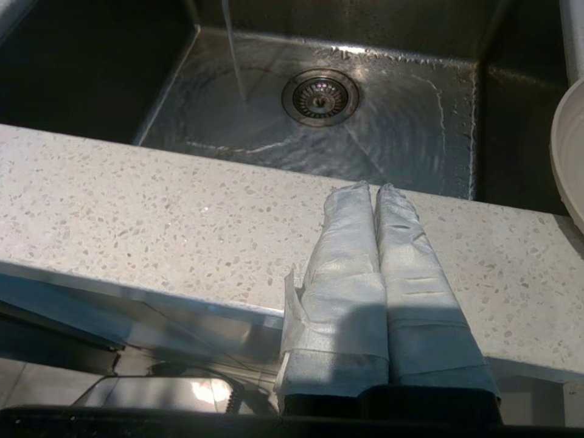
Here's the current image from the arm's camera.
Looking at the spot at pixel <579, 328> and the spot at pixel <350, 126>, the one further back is the spot at pixel <350, 126>.
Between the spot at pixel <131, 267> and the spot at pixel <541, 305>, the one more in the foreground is the spot at pixel <541, 305>.
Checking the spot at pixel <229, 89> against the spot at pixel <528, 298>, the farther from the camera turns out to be the spot at pixel <229, 89>.
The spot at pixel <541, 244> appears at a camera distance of 229 millimeters.
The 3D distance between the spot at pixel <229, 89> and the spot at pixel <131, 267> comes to 445 millimeters.
